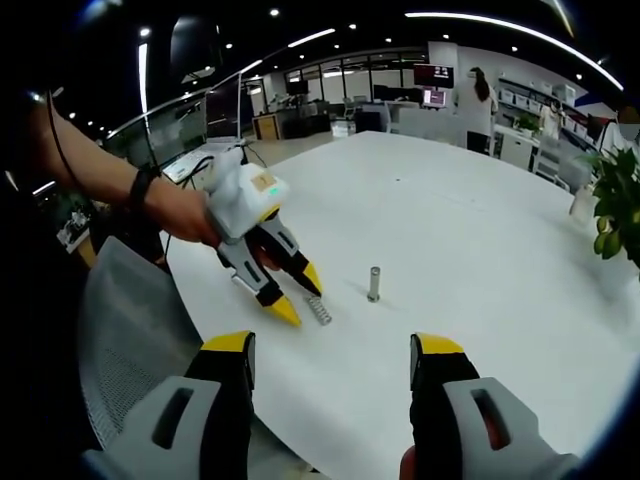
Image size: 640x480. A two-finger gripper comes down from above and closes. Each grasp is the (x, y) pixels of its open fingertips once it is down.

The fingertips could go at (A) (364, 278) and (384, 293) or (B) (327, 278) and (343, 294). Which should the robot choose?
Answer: A

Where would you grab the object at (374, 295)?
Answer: [[366, 270], [386, 300]]

